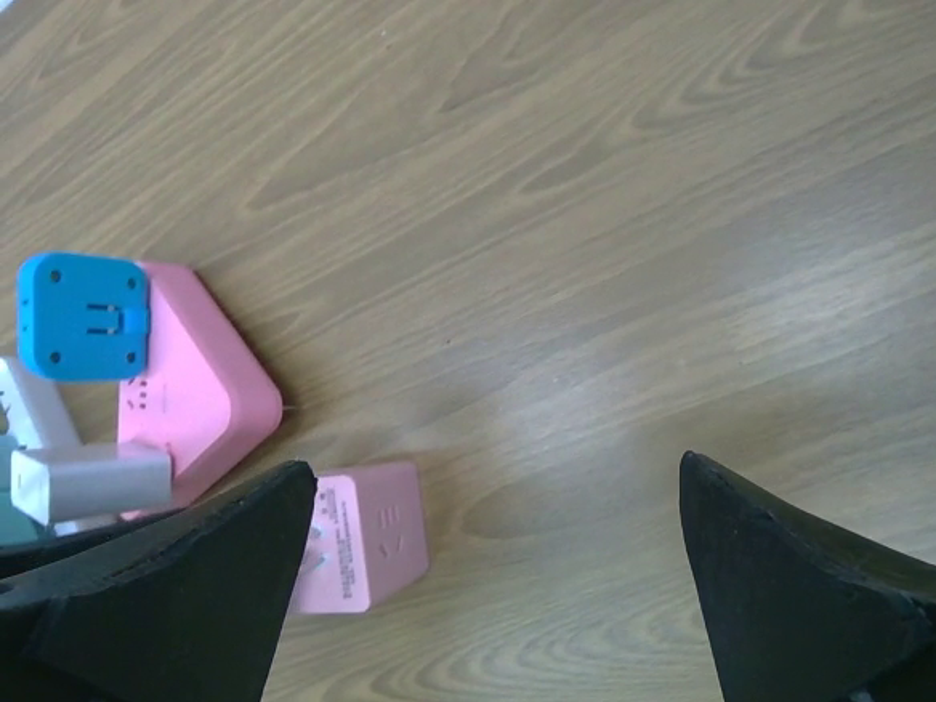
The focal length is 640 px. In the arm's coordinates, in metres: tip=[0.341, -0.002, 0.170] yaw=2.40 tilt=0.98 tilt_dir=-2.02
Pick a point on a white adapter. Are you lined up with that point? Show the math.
White adapter: pixel (61, 484)
Going straight down, the gripper lands at: (634, 444)
Gap right in the picture ≈ -0.246 m
Gap up in the picture ≈ -0.016 m
Picture right, in the arm's axes = (cos(yaw), sin(yaw)) = (cos(2.40), sin(2.40)) = (-0.737, 0.675)
Picture up, in the arm's axes = (-sin(yaw), cos(yaw)) = (-0.675, -0.737)
Move = gap right × picture right + gap up × picture up = -0.246 × (-0.737, 0.675) + (-0.016) × (-0.675, -0.737) = (0.192, -0.154) m
Goal = tip + move = (0.341, -0.002) + (0.192, -0.154) = (0.533, -0.156) m
Distance to move = √(0.192² + (-0.154)²) = 0.246 m
Lined up (within 0.02 m)? 0.246 ≥ 0.02, so no
